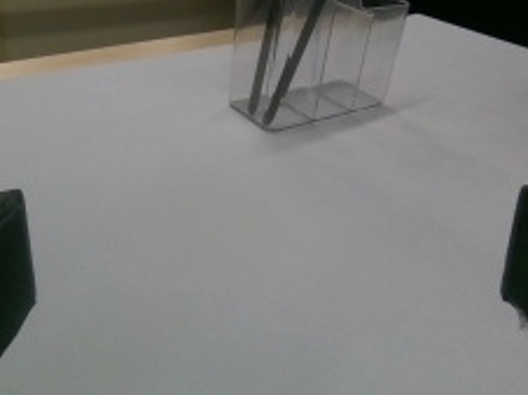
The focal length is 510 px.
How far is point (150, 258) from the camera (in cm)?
25.2
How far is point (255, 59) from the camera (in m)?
0.364
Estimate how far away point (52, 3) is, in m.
1.510
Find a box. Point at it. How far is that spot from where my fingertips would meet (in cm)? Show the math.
Where the fingertips would meet: pixel (261, 209), depth ~ 11.4 cm
Box: pixel (321, 45), depth ~ 35.4 cm
Forward = object depth - fingertip depth = 35.4 - 11.4 = 24.0 cm
Right of the fingertips ~ 6.2 cm
Down from the fingertips ~ -9.8 cm
Total distance = sqrt(forward**2 + right**2 + down**2) = sqrt(24.0**2 + 6.2**2 + (-9.8)**2) = 26.7 cm
